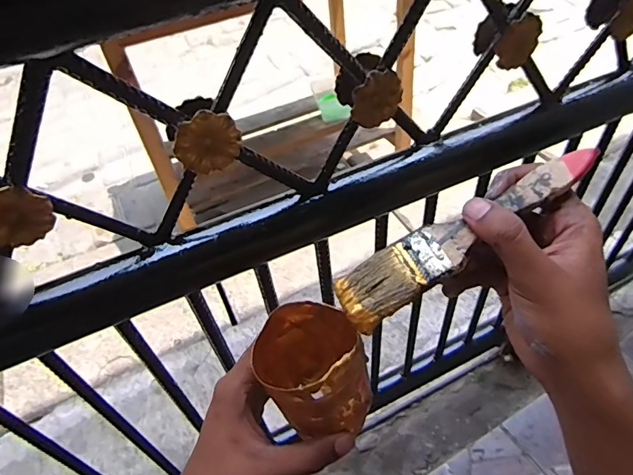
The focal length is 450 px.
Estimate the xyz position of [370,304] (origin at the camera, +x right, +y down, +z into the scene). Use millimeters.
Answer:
(32, 39, 260)

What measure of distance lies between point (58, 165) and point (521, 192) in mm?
1954

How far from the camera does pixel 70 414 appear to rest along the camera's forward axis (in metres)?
1.061

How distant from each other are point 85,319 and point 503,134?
0.386 meters

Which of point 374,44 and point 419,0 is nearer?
point 419,0

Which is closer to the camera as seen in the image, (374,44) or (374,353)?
(374,353)

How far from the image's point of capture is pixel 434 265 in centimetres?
25.8

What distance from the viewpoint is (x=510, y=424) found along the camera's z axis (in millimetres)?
805

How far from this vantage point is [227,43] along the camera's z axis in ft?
7.815

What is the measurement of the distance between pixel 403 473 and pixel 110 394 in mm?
720

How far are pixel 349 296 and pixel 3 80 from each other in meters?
2.697

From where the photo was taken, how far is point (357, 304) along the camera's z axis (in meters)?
0.262

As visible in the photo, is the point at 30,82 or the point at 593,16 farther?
the point at 593,16

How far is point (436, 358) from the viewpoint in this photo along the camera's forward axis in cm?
74.8

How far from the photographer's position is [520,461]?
750 millimetres

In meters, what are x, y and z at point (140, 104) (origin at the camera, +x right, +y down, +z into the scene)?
(-0.101, -0.076, 0.255)

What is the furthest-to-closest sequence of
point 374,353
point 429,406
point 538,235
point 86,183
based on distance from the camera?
point 86,183
point 429,406
point 374,353
point 538,235

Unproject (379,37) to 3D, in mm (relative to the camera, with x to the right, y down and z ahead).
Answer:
(335, -1064, 2370)

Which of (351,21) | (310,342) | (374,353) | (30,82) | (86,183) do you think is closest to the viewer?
(30,82)

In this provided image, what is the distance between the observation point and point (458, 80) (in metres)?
2.138

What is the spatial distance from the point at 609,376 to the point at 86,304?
0.341m

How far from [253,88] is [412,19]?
1.899 metres

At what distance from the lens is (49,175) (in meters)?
1.803
